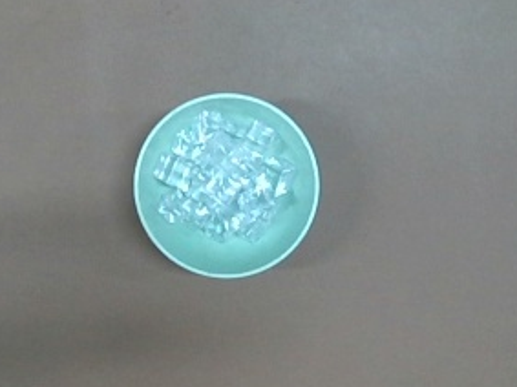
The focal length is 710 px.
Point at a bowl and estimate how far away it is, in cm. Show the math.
Location: (158, 229)
Edges: (134, 186), (320, 186)
Apparent span = 320 - 134 = 186 px
Physical span ~ 13.8 cm
Distance from the camera = focal length * physical span / apparent span = 710 * 13.8 / 186 = 52.7 cm
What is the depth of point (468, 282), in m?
0.579
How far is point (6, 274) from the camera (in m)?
0.587
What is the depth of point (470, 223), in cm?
56.8
